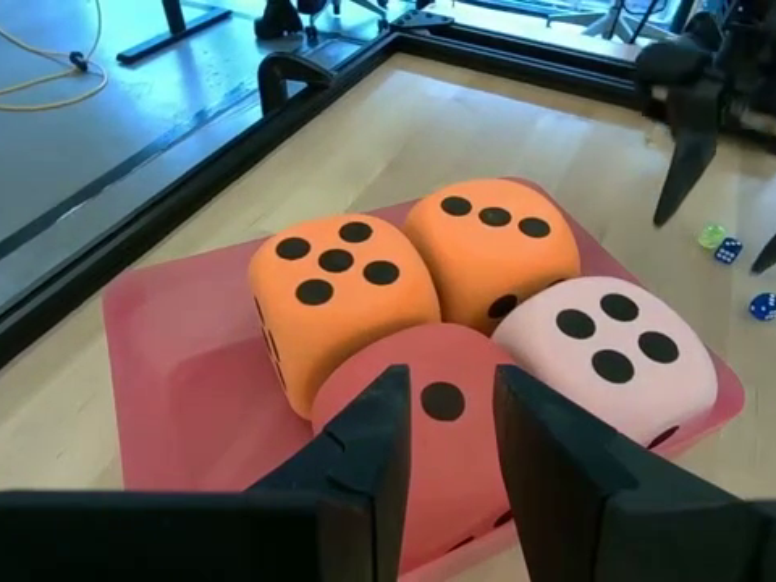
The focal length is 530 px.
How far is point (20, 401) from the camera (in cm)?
29.6
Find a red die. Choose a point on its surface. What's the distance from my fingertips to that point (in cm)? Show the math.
Where the fingertips would meet: pixel (445, 387), depth: about 11.0 cm
Red die: pixel (425, 403), depth: about 20.6 cm
Ahead = object depth - fingertip depth = 20.6 - 11.0 = 9.6 cm
Right of the fingertips: about 0.1 cm
Down from the fingertips: about 2.3 cm
Total distance = sqrt(ahead^2 + right^2 + down^2) = sqrt(9.6^2 + 0.1^2 + 2.3^2) = 9.9 cm
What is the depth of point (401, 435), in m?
0.08
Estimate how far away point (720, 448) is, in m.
0.29
